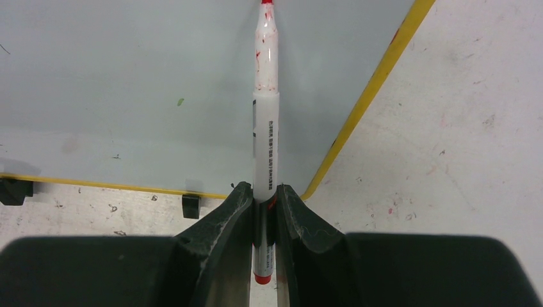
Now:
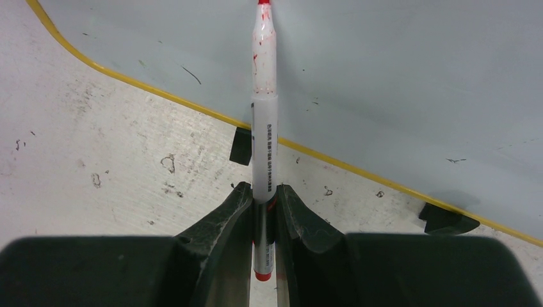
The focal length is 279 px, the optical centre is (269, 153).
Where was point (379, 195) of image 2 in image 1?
[153, 199]
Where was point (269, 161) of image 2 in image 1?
moved
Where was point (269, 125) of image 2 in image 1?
moved
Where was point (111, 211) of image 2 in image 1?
out of view
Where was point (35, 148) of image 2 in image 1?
out of view
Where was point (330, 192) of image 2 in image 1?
[115, 208]
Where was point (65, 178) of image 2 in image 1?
out of view
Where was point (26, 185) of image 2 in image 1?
out of view
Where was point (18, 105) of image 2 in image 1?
out of view
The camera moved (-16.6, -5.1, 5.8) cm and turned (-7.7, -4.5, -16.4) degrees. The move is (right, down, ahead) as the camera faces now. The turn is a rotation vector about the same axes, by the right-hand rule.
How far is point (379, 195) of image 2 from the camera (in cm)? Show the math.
In image 1: (153, 199)
Lens distortion: small
Corrected for the turn = (153, 199) rotated by (7.7, 4.5, 16.4) degrees = (176, 131)
Disparity in x = 176 − 379 = -203 px
Pixels from centre = 176 − 269 = -93 px
Depth = (focal length × move right − pixels from centre × move ahead) ÷ disparity = (279 × (-16.6) − (-93) × 5.8) ÷ (-203) = (-4631.4 − (-539.4)) ÷ (-203) = -4092 ÷ (-203) = 20.2 cm
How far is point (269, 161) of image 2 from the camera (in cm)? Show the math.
In image 1: it moved, so can't triangulate
Depth by eye ≈ 10.8 cm
